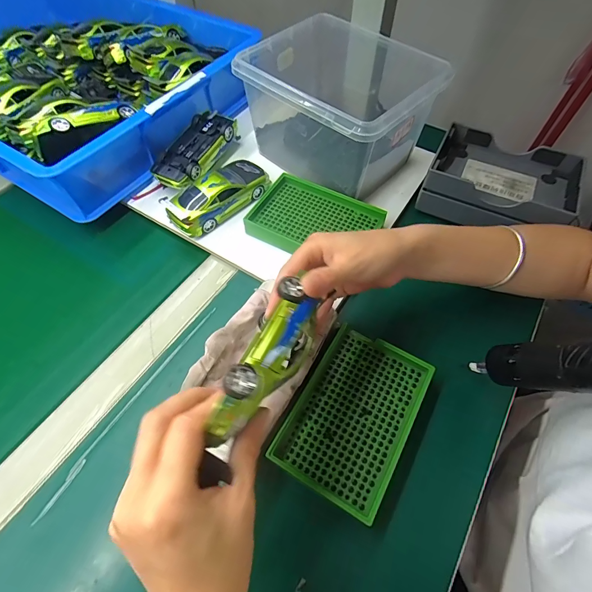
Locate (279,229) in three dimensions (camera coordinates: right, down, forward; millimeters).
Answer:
(-19, -75, 395)

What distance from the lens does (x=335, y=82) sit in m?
0.487

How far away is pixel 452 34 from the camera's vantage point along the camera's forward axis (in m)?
0.556

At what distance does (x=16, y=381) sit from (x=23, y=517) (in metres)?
0.128

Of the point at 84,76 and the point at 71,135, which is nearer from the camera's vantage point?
the point at 71,135

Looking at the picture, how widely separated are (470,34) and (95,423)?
717 mm

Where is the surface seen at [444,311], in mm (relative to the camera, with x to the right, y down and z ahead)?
(161, 17, 374)

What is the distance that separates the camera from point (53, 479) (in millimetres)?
280

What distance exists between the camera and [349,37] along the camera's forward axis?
429 millimetres

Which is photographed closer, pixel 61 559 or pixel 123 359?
pixel 61 559

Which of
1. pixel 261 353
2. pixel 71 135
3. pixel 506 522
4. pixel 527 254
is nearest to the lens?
pixel 261 353

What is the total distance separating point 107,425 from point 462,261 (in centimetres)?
34.3

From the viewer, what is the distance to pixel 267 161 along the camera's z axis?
486mm

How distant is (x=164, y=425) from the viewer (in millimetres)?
177

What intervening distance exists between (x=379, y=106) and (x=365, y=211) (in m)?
0.268

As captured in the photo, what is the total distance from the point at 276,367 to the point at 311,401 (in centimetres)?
11.5

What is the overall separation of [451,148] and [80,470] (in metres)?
0.513

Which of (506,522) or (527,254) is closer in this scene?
(527,254)

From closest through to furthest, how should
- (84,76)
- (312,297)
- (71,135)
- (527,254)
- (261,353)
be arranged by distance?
(261,353) < (312,297) < (527,254) < (71,135) < (84,76)

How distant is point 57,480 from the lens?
0.280 m

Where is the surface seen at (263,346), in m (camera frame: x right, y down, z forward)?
(-0.019, 0.030, 0.203)

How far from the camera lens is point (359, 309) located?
1.301 feet

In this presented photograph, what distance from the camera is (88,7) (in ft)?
2.208
